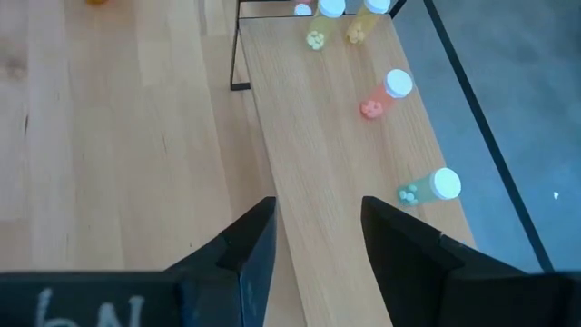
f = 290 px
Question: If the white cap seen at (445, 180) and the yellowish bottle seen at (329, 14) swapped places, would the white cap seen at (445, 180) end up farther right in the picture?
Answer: no

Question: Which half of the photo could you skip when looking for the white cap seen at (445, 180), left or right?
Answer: left

